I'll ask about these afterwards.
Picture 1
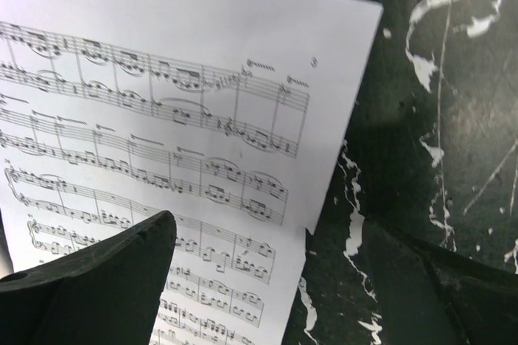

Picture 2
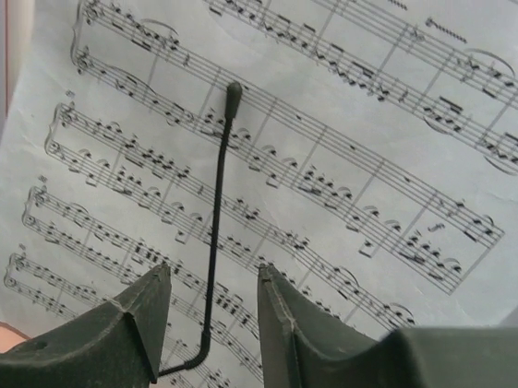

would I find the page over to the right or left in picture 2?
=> right
